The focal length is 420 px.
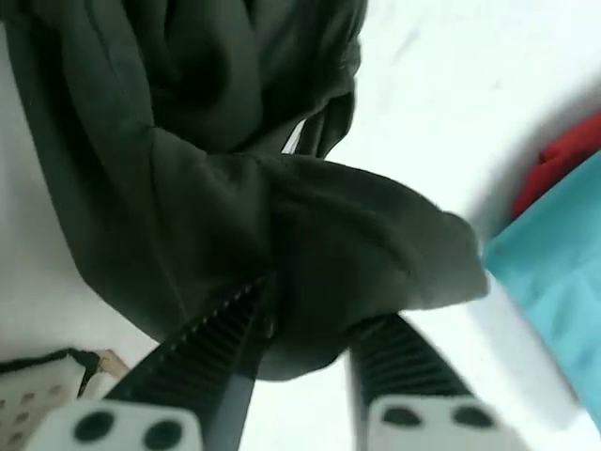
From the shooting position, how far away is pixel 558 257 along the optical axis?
193 mm

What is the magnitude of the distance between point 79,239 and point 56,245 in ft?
0.070

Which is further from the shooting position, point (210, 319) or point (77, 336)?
point (77, 336)

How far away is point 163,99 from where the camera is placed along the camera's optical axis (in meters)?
0.173

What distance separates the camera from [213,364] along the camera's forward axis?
0.303 ft

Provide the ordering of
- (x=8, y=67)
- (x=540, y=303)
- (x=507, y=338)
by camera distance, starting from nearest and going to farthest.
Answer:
(x=8, y=67), (x=540, y=303), (x=507, y=338)

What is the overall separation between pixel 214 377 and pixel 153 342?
119 millimetres

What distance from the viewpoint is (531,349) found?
0.814 ft

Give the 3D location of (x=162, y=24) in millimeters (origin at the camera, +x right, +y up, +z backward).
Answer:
(-57, 78, -165)

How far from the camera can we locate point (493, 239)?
213 mm

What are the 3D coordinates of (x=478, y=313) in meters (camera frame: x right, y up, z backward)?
(0.093, -0.048, -0.235)

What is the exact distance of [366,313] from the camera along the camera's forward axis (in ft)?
0.354

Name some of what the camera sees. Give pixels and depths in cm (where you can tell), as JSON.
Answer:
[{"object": "black shirt", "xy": [310, 254]}, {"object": "teal shirt", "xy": [554, 272], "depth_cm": 19.4}]

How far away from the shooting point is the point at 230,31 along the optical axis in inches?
6.66

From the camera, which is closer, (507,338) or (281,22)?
(281,22)

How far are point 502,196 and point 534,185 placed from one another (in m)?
0.017

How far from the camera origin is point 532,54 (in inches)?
8.52

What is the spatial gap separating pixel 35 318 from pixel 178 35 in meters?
0.132
